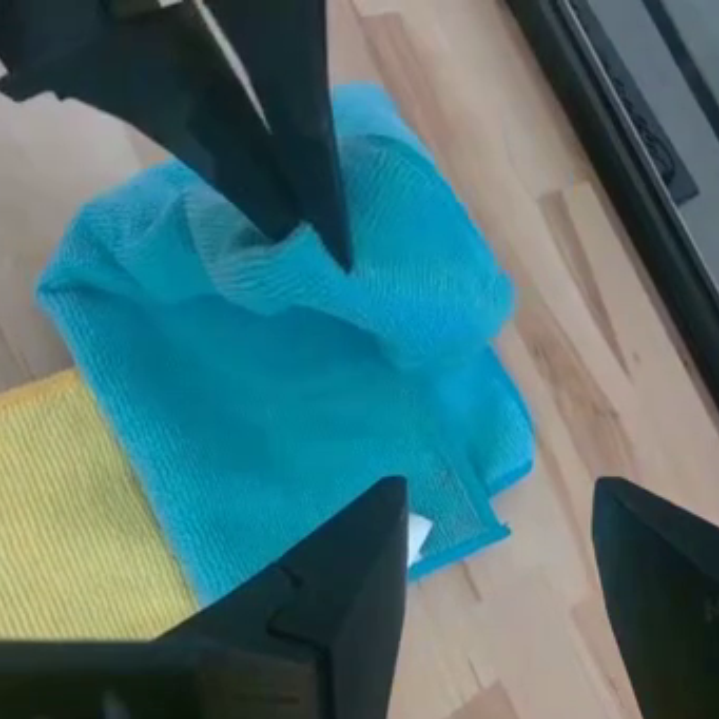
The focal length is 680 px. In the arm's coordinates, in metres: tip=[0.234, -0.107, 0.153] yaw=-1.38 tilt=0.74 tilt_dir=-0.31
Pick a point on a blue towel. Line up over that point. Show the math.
Blue towel: at (296, 378)
Going straight down, the gripper lands at: (287, 541)
Error right in the picture ≈ -0.001 m
Error up in the picture ≈ 0.064 m
Picture right, in the arm's axes = (cos(yaw), sin(yaw)) = (cos(-1.38), sin(-1.38)) = (0.190, -0.982)
Picture up, in the arm's axes = (-sin(yaw), cos(yaw)) = (0.982, 0.190)
Move = error right × picture right + error up × picture up = -0.001 × (0.190, -0.982) + 0.064 × (0.982, 0.190) = (0.063, 0.013) m
Goal = tip + move = (0.234, -0.107) + (0.063, 0.013) = (0.297, -0.094) m
Distance to move = √(0.063² + 0.013²) = 0.064 m
Lined up before moving (within 0.02 m)? 0.064 ≥ 0.02, so no
